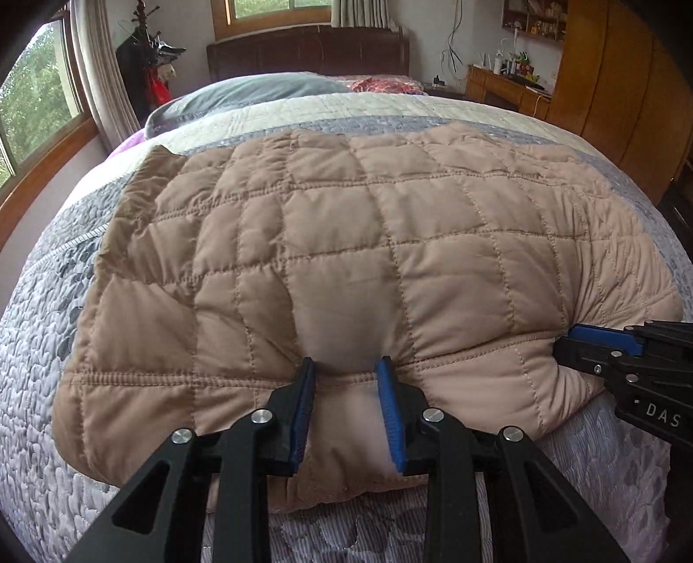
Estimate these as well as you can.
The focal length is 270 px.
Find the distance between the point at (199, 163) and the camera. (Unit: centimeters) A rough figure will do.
roughly 20 cm

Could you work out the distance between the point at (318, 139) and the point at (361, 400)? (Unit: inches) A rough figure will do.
roughly 8 in

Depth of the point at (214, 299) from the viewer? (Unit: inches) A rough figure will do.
roughly 5 in

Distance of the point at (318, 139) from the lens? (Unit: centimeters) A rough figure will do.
roughly 21 cm

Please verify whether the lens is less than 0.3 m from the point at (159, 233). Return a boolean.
true

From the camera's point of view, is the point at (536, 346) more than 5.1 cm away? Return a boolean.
true

